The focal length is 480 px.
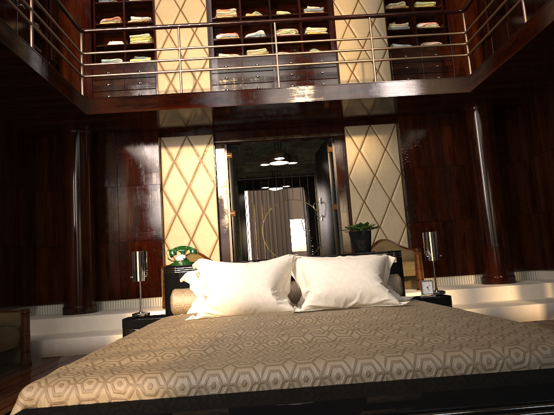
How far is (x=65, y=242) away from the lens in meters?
4.80

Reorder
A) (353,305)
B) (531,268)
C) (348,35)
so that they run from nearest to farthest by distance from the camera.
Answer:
1. (353,305)
2. (531,268)
3. (348,35)

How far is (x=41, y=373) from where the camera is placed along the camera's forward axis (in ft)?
10.8

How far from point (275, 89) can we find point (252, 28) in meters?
1.67

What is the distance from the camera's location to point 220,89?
5564 millimetres

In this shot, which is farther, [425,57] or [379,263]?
[425,57]

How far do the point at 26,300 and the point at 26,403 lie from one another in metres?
4.27

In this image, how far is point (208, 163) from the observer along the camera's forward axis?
5.40 metres

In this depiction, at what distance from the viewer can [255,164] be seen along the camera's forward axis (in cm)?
713

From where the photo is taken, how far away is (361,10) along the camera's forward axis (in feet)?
18.6

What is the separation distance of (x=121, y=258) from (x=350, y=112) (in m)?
2.93

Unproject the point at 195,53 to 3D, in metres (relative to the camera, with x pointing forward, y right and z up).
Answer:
(5.55, -0.95, 1.79)

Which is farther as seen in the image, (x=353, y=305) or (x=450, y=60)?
(x=450, y=60)

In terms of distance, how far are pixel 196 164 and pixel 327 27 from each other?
236 centimetres

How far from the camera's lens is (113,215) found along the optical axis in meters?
5.20

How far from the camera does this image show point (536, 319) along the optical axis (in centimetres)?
407

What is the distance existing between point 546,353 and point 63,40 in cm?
589

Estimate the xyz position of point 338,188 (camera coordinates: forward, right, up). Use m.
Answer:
(5.53, 0.71, 0.22)

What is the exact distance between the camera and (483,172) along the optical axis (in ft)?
16.4

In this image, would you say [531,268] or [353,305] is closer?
[353,305]

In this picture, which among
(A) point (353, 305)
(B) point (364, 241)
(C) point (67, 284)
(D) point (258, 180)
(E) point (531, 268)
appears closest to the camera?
(A) point (353, 305)

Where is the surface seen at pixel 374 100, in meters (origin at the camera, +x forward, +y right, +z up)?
(4.83, 0.98, 1.08)

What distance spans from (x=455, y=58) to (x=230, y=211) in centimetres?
320
